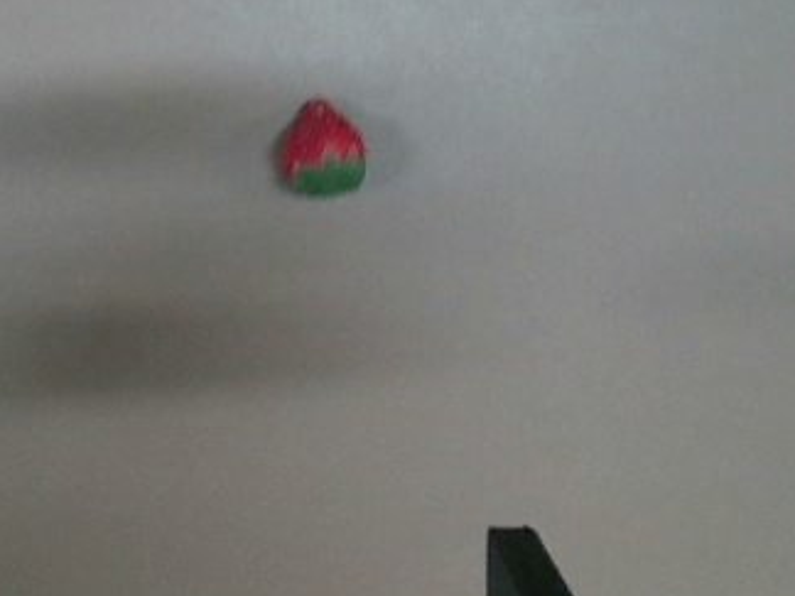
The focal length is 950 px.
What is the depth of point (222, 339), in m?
0.384
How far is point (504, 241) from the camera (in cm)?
37.9
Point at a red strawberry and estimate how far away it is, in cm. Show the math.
Pixel: (320, 160)
Endpoints: (283, 147), (364, 147)
Apparent size = 364 - 283 = 81 px
Actual size ≈ 3.1 cm
Depth = focal length · actual size / apparent size = 950 · 3.1 / 81 = 36.4 cm
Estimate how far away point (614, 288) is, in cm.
38.2
